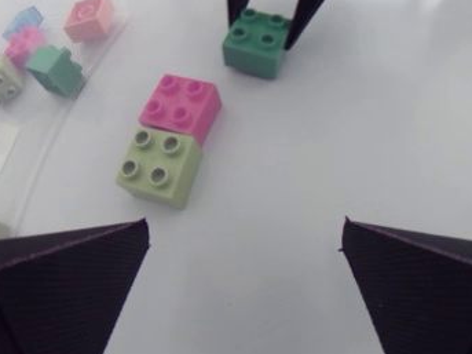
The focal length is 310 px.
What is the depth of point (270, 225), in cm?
14.2
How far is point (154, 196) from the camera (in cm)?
13.8
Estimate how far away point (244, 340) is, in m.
0.12
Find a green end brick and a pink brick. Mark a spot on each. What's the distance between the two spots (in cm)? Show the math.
Green end brick: pixel (255, 39), depth ≈ 16.4 cm
Pink brick: pixel (182, 108), depth ≈ 15.0 cm
Gap across the image ≈ 5.4 cm
Depth gap = 16.4 − 15.0 = 1.4 cm
Straight-line distance = √(gap across the image² + depth gap²) = √(5.4² + 1.4²) = 5.6 cm
